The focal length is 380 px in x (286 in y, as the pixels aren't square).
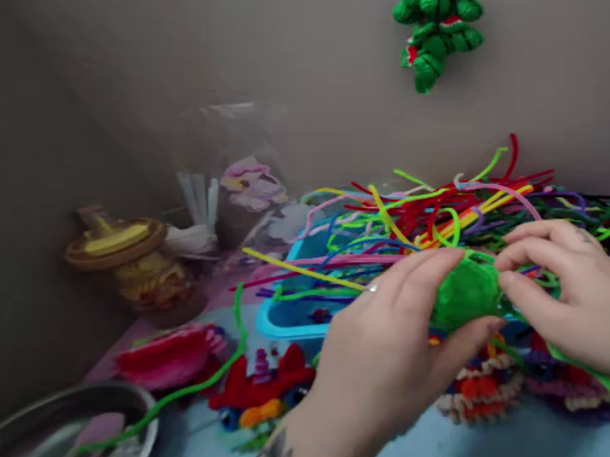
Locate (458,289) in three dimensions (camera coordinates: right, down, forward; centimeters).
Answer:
(9.8, 5.5, 25.1)

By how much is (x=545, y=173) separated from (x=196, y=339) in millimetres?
466

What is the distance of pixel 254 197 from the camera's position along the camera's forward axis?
23.30 inches

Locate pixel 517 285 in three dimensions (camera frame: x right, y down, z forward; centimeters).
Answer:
(13.2, 5.2, 23.3)

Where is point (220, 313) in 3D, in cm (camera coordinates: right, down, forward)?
(-9.6, 13.7, 61.0)

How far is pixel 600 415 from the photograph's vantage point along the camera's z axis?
1.050 feet

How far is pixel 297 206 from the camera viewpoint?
2.004ft

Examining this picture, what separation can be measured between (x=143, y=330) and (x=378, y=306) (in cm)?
44.5

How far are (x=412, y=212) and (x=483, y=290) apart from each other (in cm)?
23.5

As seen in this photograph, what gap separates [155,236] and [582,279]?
45.6 cm

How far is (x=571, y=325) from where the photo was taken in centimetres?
19.0

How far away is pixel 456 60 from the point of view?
43.4 centimetres

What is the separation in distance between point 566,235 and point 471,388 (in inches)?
8.42

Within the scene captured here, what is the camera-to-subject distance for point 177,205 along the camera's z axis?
2.086 feet

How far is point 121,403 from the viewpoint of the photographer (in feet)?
1.84

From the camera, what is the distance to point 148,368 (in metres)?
0.47

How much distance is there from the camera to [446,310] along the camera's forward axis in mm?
256
